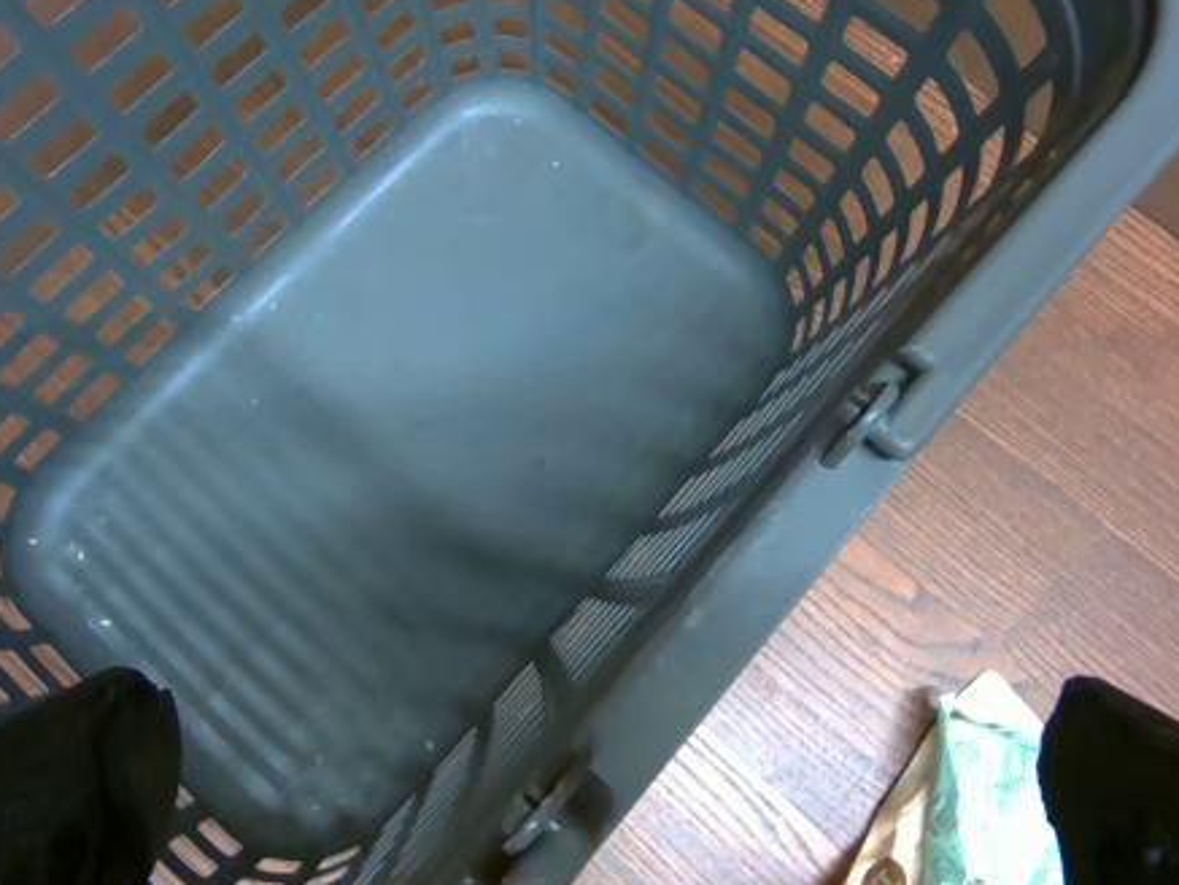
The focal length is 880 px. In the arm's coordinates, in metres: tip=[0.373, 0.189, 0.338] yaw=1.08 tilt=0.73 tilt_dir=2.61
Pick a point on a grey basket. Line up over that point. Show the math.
Grey basket: pixel (403, 438)
Spot straight below the gripper: (573, 701)
Error right in the picture ≈ -0.078 m
Error up in the picture ≈ 0.110 m
Picture right, in the arm's axes = (cos(yaw), sin(yaw)) = (cos(1.08), sin(1.08)) = (0.471, 0.882)
Picture up, in the arm's axes = (-sin(yaw), cos(yaw)) = (-0.882, 0.471)
Move = error right · picture right + error up · picture up = -0.078 · (0.471, 0.882) + 0.110 · (-0.882, 0.471) = (-0.134, -0.017) m
Goal = tip + move = (0.373, 0.189) + (-0.134, -0.017) = (0.239, 0.172) m
Distance to move = √((-0.134)² + (-0.017)²) = 0.135 m
Lined up already (within 0.02 m)? 0.135 ≥ 0.02, so no
